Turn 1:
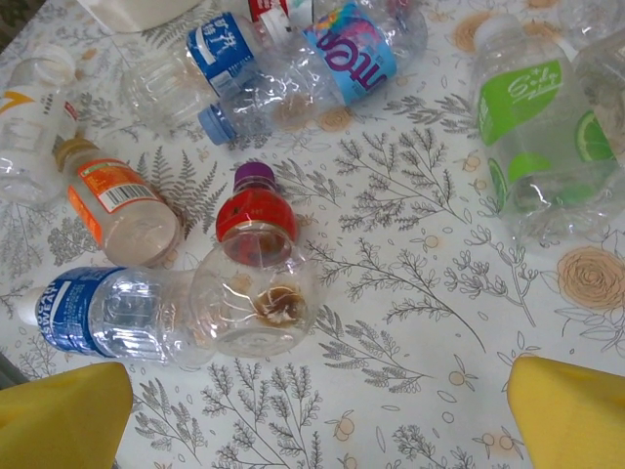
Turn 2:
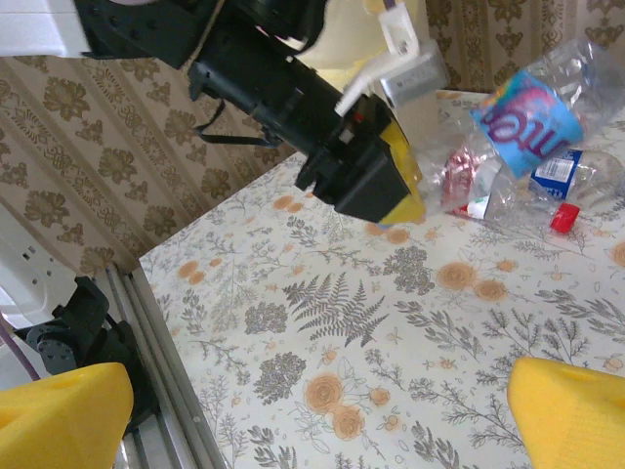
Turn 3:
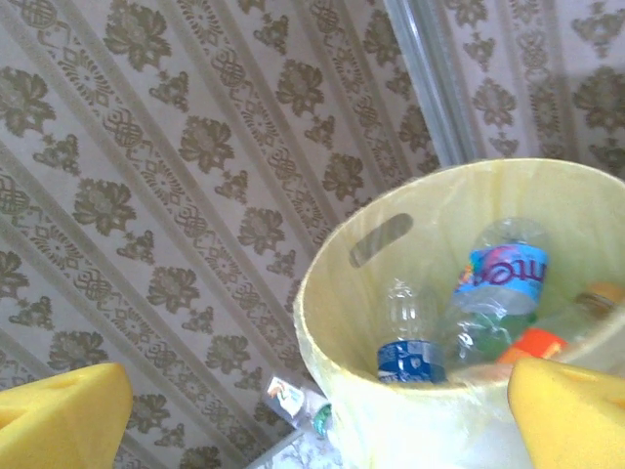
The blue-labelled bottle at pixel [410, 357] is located 28.1 centimeters from the end effector's fingertips.
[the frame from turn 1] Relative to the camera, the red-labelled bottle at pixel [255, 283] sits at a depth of 21.9 centimeters.
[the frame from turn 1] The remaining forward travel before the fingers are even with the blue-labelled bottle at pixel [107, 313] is 13.1 centimeters.
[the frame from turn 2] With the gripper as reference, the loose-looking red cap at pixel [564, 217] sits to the right.
